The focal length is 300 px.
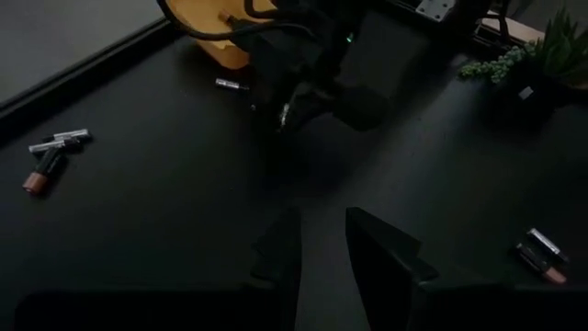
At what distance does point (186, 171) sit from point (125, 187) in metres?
0.06

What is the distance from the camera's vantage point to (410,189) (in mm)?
350

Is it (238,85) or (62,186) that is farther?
(238,85)

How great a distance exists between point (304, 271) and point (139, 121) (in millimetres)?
256

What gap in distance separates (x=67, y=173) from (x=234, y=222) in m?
0.18

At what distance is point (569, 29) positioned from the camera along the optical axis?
39.0 centimetres

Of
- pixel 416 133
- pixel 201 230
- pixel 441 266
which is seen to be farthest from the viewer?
pixel 416 133

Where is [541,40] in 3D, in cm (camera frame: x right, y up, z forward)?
(35.0, 18.1, 41.9)

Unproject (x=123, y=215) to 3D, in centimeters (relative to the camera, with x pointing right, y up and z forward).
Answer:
(-16.8, -4.6, 28.8)

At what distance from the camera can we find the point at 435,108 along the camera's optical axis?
433mm

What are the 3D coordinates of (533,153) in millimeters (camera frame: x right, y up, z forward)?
(332, 21, 412)

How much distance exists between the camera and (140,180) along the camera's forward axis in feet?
1.02

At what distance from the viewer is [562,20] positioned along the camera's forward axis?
15.49 inches

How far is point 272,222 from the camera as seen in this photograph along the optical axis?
305 millimetres

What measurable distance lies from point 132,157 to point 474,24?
58.1cm

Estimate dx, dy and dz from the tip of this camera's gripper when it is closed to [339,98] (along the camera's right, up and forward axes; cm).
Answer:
(3.2, 8.5, 17.5)

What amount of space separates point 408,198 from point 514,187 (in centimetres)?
15.0

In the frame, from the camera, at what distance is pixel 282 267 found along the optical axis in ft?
0.21

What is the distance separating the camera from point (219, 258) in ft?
0.91

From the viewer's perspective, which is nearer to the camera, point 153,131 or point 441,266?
point 441,266

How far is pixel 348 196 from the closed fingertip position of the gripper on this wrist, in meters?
0.23

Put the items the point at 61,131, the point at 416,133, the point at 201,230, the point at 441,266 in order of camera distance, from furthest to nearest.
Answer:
the point at 416,133 > the point at 61,131 > the point at 201,230 > the point at 441,266

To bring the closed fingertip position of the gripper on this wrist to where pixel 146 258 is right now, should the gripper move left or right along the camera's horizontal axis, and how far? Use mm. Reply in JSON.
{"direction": "left", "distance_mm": 146}

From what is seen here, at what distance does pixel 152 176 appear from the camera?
314mm

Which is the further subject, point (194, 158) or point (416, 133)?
point (416, 133)

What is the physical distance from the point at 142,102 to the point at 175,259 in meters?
0.21

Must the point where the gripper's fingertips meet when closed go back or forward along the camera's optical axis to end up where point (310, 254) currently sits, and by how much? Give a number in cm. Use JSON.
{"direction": "forward", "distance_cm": 18.3}
